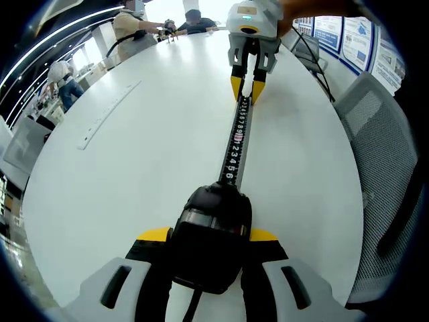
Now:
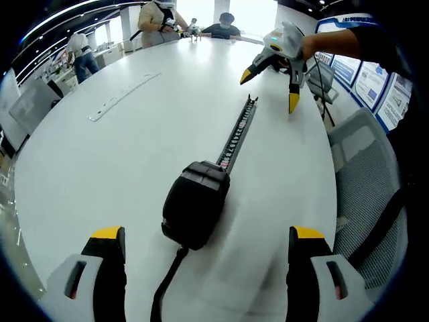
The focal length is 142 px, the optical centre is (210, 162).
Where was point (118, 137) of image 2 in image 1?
[107, 163]
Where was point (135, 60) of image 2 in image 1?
[113, 76]
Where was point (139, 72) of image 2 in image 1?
[120, 86]
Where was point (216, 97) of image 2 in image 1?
[204, 93]
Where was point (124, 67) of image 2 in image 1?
[103, 85]
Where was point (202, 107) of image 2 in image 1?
[191, 108]
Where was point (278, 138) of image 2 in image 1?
[284, 125]
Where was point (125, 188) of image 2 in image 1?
[124, 221]
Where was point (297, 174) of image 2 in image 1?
[314, 163]
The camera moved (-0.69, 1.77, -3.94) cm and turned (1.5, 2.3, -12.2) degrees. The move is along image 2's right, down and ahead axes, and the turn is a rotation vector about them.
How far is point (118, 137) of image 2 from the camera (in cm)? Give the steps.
Match in image 1: (107, 163)
Lens distortion: too large to triangulate
Depth ≈ 24.5 cm
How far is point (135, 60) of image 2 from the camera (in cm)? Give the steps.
Match in image 1: (113, 76)
Lens distortion: too large to triangulate
Depth ≈ 59.5 cm
